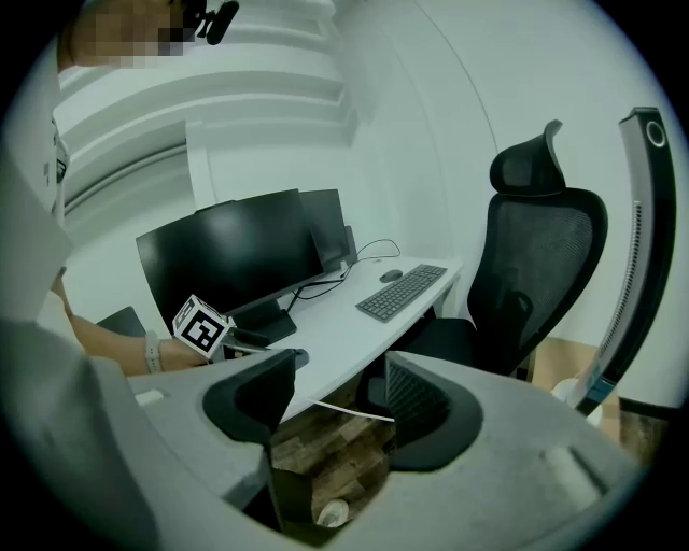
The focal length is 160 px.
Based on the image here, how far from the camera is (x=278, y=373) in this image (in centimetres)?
7.1

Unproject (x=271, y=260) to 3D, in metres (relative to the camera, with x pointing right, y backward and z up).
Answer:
(-0.217, -0.484, 0.037)

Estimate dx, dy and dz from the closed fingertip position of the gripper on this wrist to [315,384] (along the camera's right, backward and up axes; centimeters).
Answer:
(-4.7, -19.6, -18.5)

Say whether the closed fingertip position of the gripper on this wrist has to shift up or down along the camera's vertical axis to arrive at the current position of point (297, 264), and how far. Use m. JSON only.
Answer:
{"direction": "up", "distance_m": 0.081}

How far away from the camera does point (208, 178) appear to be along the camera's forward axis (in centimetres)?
57.1

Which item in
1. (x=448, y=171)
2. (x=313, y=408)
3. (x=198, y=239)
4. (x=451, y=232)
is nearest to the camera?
(x=198, y=239)

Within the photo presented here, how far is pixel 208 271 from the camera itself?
1.283ft

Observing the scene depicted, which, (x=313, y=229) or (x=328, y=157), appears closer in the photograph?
(x=313, y=229)

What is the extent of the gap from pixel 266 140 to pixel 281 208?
0.60 m

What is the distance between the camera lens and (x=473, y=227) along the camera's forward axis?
2.225 feet

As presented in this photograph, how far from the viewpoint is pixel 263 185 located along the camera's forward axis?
740 mm

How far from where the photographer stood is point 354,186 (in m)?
1.04

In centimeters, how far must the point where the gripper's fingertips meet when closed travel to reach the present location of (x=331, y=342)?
34.4

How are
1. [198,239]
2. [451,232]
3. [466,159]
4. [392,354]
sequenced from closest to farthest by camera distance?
[392,354] < [198,239] < [466,159] < [451,232]

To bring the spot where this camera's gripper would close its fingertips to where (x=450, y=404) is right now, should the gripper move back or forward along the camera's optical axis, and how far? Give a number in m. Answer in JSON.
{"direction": "back", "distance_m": 0.067}

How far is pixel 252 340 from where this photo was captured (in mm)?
321

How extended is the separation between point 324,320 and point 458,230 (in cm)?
81.3

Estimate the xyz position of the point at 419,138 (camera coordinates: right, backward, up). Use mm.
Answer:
(434, -700, 751)

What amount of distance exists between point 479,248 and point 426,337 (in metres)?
0.53

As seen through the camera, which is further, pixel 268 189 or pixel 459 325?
pixel 268 189

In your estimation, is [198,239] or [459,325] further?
[459,325]

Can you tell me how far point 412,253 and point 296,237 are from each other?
0.82 m

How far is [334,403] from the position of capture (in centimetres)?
89.4

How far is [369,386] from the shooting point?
33.9cm

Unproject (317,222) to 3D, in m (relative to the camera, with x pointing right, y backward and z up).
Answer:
(-0.119, -0.767, 0.247)

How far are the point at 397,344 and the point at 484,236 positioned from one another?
680 millimetres

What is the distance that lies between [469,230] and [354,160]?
870mm
